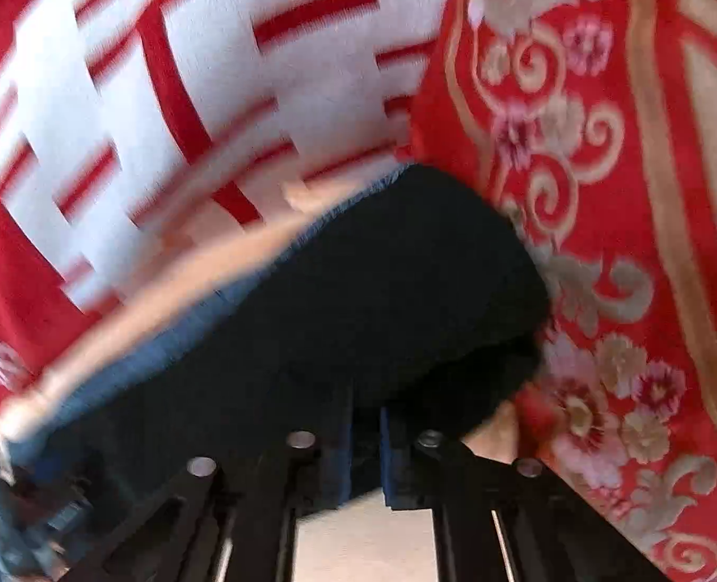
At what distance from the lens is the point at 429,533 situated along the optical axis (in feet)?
0.56

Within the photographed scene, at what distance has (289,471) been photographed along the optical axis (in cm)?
6.8

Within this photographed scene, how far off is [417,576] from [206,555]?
19.8 cm

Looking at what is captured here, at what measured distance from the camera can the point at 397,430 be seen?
0.282 ft

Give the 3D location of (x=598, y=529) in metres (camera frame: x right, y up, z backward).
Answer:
(0.050, -0.050, -0.041)

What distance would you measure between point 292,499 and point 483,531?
41mm

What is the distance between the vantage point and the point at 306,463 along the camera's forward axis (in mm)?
74

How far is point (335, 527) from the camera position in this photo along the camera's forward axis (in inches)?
7.29

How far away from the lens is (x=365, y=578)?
0.544 ft

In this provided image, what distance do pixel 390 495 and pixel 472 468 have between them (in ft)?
0.07

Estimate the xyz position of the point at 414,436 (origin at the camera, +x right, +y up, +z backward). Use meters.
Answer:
(0.015, -0.040, -0.083)

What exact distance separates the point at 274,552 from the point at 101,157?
0.19 m

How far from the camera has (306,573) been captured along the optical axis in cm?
17.4

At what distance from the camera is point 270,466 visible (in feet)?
0.22

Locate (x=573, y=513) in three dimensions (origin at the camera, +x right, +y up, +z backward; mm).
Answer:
(46, -48, -47)

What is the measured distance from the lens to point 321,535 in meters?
0.18

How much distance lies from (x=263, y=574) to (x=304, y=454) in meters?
0.04

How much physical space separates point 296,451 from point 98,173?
176mm
